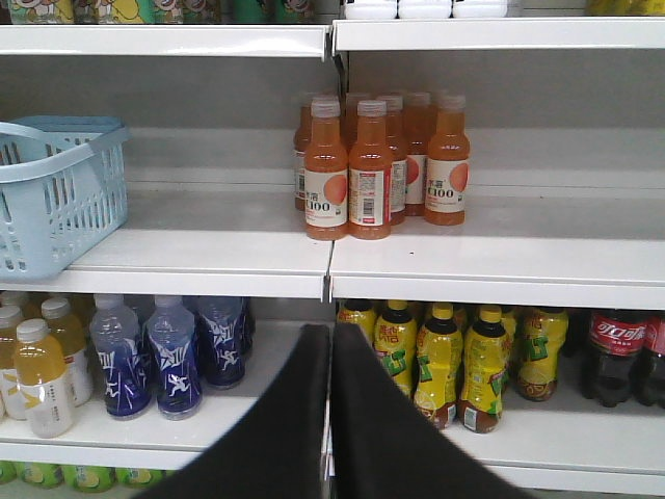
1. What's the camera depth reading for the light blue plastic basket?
25.4 inches
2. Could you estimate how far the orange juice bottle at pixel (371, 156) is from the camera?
28.5 inches
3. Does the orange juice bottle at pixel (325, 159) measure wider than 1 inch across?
Yes
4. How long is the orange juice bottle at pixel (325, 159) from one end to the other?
8.0 inches
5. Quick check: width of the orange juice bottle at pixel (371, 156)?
2.2 inches
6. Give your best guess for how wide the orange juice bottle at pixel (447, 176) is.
2.3 inches
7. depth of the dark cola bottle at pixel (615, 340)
31.8 inches
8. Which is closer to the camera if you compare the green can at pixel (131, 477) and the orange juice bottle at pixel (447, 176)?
The orange juice bottle
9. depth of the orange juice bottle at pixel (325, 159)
28.4 inches
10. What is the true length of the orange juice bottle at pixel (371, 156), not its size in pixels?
7.8 inches
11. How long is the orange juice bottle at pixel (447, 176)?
7.7 inches
